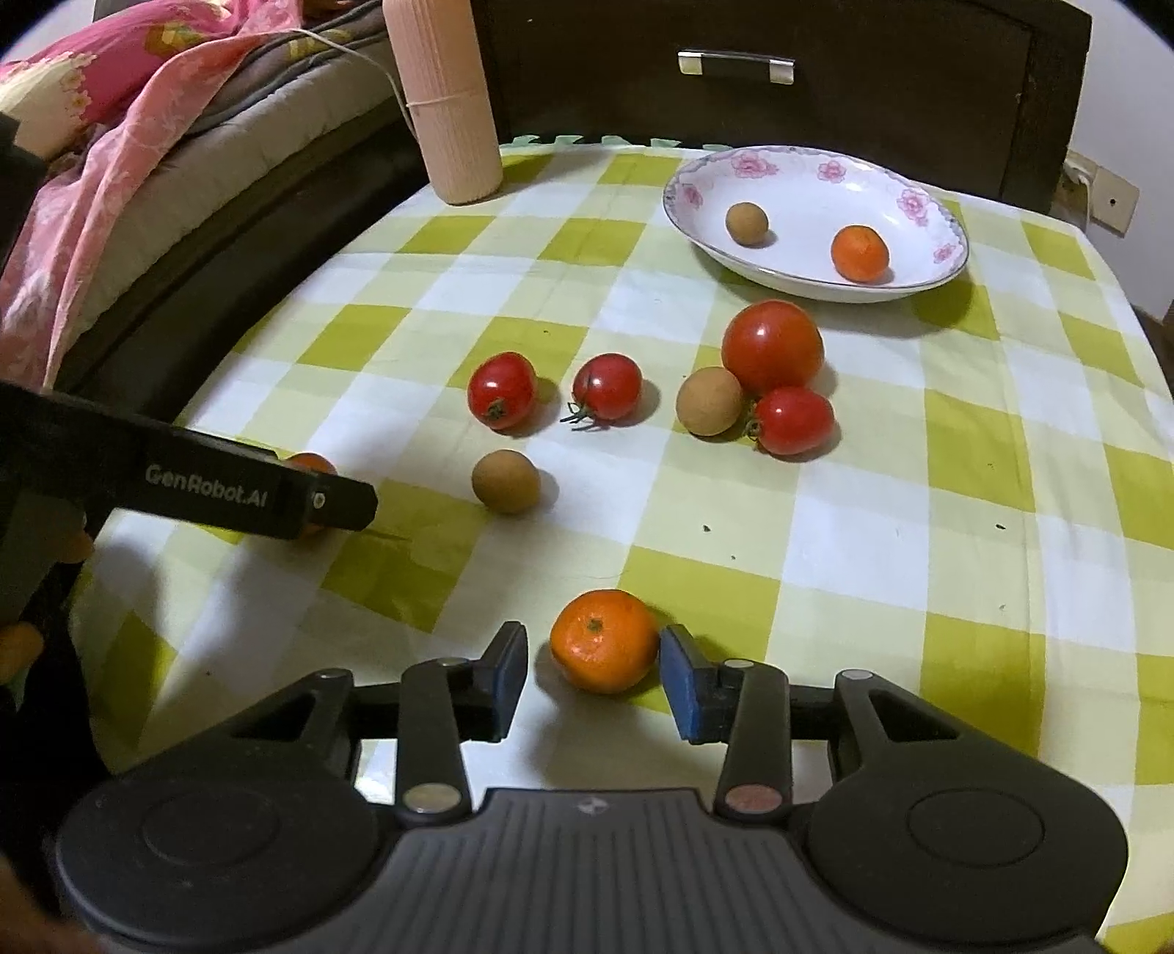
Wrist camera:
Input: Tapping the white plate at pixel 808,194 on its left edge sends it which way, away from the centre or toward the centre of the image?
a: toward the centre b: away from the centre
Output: b
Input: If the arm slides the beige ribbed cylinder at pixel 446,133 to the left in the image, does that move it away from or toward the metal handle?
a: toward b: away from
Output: b
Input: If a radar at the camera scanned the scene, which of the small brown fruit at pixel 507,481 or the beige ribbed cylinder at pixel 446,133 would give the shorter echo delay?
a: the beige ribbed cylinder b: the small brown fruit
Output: b
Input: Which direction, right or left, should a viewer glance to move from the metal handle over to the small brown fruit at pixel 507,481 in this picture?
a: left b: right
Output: a
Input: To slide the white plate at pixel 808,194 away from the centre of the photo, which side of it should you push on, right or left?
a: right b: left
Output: b
